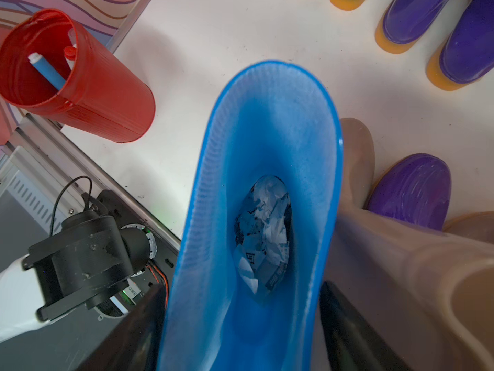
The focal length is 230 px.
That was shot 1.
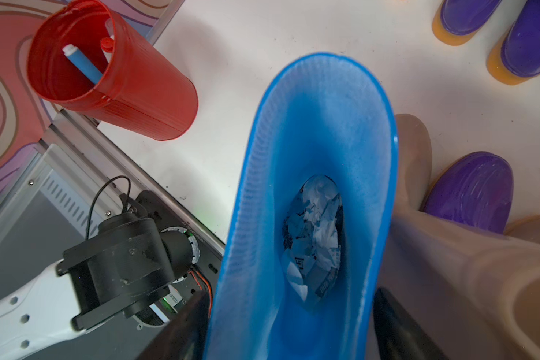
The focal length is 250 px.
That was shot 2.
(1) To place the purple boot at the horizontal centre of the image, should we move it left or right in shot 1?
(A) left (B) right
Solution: (A) left
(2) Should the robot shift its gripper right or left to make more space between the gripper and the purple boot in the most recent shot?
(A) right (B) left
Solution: (B) left
